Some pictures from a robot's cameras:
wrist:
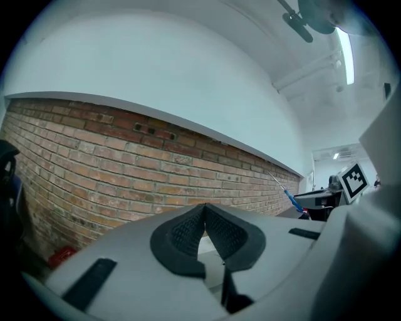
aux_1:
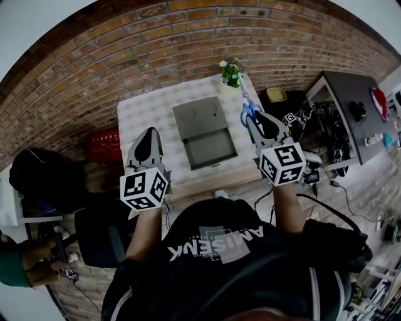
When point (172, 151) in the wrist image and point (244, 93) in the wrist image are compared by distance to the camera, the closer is point (172, 151) in the wrist image.
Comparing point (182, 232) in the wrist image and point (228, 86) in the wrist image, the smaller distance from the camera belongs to point (182, 232) in the wrist image.
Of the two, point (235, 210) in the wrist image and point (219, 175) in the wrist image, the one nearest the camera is point (235, 210) in the wrist image.
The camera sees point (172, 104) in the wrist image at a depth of 39 centimeters.
